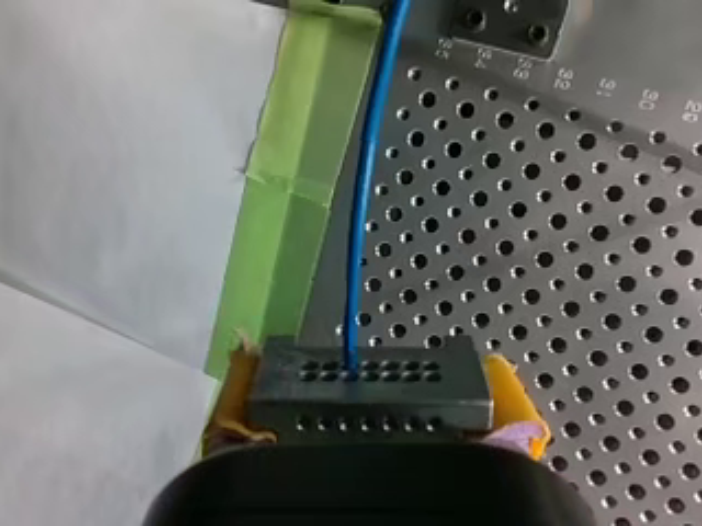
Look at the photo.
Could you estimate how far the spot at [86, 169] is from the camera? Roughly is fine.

40 centimetres

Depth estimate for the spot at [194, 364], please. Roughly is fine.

39 centimetres

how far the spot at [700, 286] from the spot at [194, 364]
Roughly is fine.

28 centimetres

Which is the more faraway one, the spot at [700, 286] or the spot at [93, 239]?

the spot at [93, 239]

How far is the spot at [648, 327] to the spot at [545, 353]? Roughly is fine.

5 centimetres

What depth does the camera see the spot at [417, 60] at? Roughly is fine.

34 centimetres

